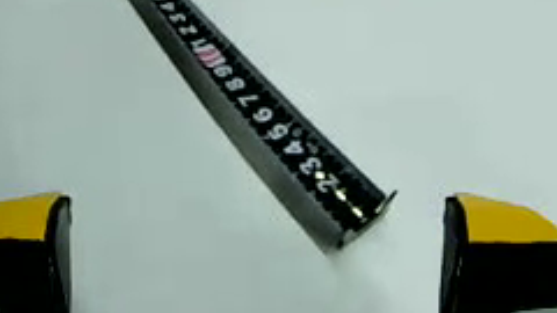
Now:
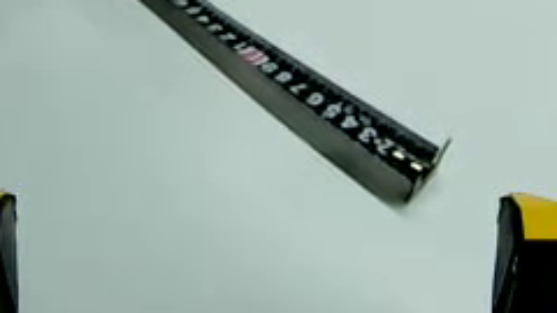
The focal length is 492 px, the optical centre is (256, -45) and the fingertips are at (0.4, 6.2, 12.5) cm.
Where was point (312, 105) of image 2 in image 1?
[257, 122]
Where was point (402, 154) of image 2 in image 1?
[344, 194]
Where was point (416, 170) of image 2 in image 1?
[355, 216]
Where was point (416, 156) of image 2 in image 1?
[358, 200]
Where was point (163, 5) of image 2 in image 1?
out of view
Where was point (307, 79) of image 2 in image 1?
[260, 90]
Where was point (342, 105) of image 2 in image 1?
[291, 126]
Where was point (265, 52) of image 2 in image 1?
[223, 52]
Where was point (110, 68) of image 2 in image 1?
[69, 49]
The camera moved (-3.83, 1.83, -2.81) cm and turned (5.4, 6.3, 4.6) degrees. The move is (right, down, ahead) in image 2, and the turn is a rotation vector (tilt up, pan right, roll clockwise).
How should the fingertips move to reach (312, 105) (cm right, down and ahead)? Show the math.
In image 1: (257, 122)
Lens distortion: small
Without the rotation = (257, 122) rotated by (-5.4, -6.3, -4.6) degrees = (218, 178)
Parallax in x = 218 − 312 = -94 px
Pixels from centre = 218 − 256 = -38 px
Depth = (focal length × move right − pixels from centre × move ahead) ÷ parallax = (492 × (-3.83) − (-38) × (-2.81)) ÷ (-94) = (-1884.36 − 106.78) ÷ (-94) = -1991.14 ÷ (-94) = 21.2 cm
Right of the camera ≈ 2.5 cm
Down from the camera ≈ 6.7 cm
From the fingertips = (right, down, depth) − fingertips = (2.5, 6.7, 21.2) − (0.4, 6.2, 12.5) = (2.1, 0.5, 8.7) cm
Between the fingers? no
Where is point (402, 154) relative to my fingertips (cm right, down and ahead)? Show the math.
In image 1: (344, 194)
Lens distortion: significant, but it mostly cancels in the depth
Without the rotation = (344, 194) rotated by (-5.4, -6.3, -4.6) degrees = (313, 244)
Parallax in y = 244 − 154 = 90 px
Pixels from centre = 244 − (-45) = 289 px
Depth = (focal length × move down − pixels from centre × move ahead) ÷ parallax = (492 × 1.83 − 289 × (-2.81)) ÷ 90 = (900.36 − (-812.09)) ÷ 90 = 1712.45 ÷ 90 = 19.0 cm
Right of the camera ≈ 6.2 cm
Down from the camera ≈ 8.4 cm
From the fingertips = (right, down, depth) − fingertips = (6.2, 8.4, 19.0) − (0.4, 6.2, 12.5) = (5.8, 2.2, 6.5) cm
Between the fingers? no
